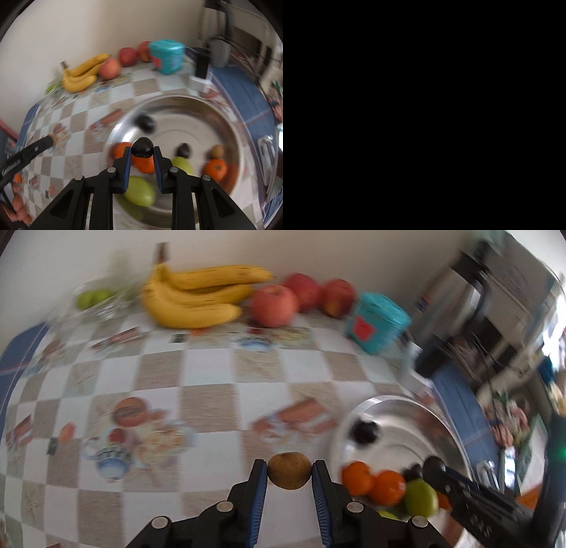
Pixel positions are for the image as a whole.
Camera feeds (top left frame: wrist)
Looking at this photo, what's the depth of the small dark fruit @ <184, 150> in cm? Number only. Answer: 15.4
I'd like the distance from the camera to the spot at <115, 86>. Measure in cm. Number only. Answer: 30.2
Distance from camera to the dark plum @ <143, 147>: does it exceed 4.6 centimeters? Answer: Yes.
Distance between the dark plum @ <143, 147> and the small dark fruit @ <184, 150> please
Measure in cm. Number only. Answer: 7.7
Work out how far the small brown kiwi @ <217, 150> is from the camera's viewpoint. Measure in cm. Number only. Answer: 13.7
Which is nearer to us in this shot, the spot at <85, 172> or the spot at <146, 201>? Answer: spot at <146, 201>
